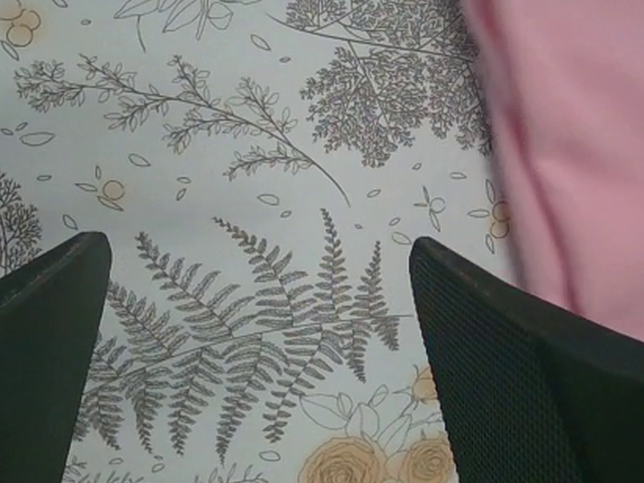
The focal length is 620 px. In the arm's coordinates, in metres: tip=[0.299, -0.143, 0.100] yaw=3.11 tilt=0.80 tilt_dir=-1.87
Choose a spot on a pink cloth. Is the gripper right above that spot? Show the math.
Pink cloth: at (622, 16)
Where the gripper would land: (198, 197)
Error right in the image ≈ 0.168 m
Error up in the image ≈ 0.071 m
Image right, in the arm's axes = (cos(yaw), sin(yaw)) = (cos(3.11), sin(3.11)) = (-1.000, 0.032)
Image up, in the arm's axes = (-sin(yaw), cos(yaw)) = (-0.032, -1.000)
Move = error right * image right + error up * image up = 0.168 * (-1.000, 0.032) + 0.071 * (-0.032, -1.000) = (-0.170, -0.066) m
Target = tip + move = (0.299, -0.143) + (-0.170, -0.066) = (0.129, -0.209) m
Length of the move = sqrt((-0.170)^2 + (-0.066)^2) = 0.182 m
Lined up (within 0.02 m)? 0.182 >= 0.02, so no
